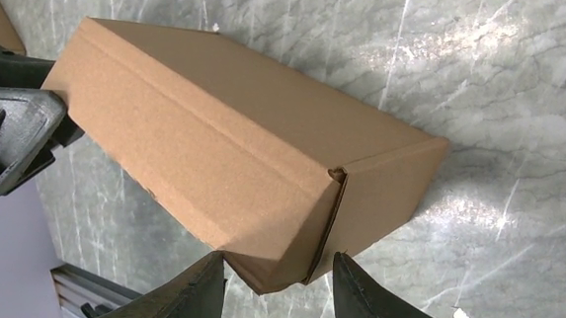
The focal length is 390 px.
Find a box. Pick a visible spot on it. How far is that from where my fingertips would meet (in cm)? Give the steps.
Where the fingertips would meet: pixel (278, 262), depth ≈ 14.9 cm
Box: pixel (279, 169), depth ≈ 13.7 cm
Forward = object depth - fingertip depth = 13.7 - 14.9 = -1.2 cm
Right of the fingertips ≈ 0.1 cm
Down from the fingertips ≈ -3.4 cm
Total distance = sqrt(forward^2 + right^2 + down^2) = sqrt((-1.2)^2 + 0.1^2 + (-3.4)^2) = 3.6 cm
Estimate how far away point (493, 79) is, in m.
0.170
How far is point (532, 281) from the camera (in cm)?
18.1
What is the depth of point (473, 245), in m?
0.195
